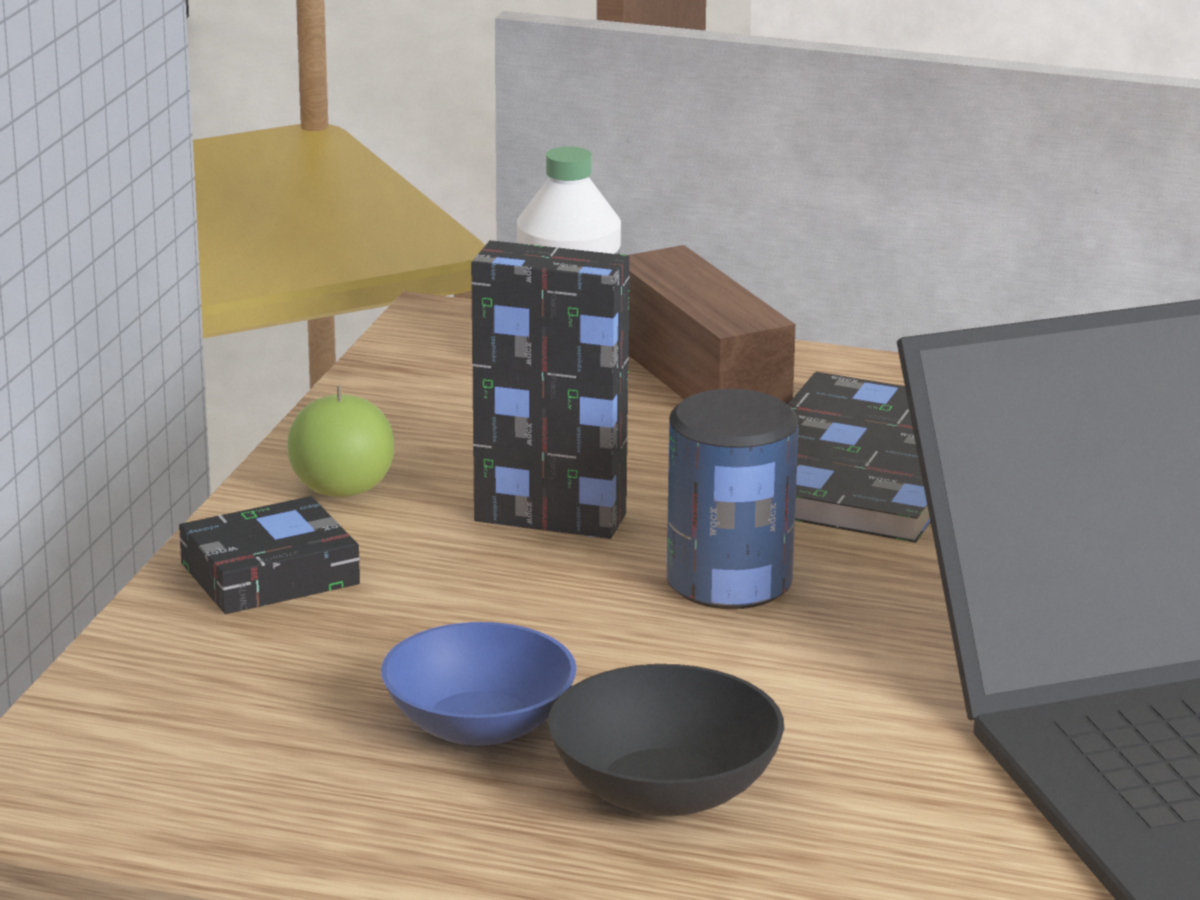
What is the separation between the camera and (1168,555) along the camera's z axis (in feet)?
5.663

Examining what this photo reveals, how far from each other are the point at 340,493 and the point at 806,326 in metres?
0.614

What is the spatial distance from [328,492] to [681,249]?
0.358 metres

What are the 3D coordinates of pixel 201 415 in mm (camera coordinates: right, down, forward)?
(-297, -26, 2340)

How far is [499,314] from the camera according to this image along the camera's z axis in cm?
184.7

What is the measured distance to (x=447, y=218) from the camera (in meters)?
2.907

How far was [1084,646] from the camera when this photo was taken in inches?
67.06

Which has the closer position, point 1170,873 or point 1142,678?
point 1170,873

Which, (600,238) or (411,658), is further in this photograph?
(600,238)

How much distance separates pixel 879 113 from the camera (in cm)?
234.4

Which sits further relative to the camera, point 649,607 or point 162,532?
point 162,532

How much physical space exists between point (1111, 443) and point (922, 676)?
6.53 inches

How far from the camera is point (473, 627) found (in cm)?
172.3

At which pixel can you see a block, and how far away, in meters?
(705, 328), 2.028 meters

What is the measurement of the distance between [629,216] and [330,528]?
665 millimetres

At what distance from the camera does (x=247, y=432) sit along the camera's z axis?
11.704ft

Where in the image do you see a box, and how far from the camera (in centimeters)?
(550, 388), 185.9 centimeters

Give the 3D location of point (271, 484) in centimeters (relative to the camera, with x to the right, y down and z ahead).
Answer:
(-20.5, 2.2, 195.6)

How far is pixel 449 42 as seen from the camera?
15.959 feet
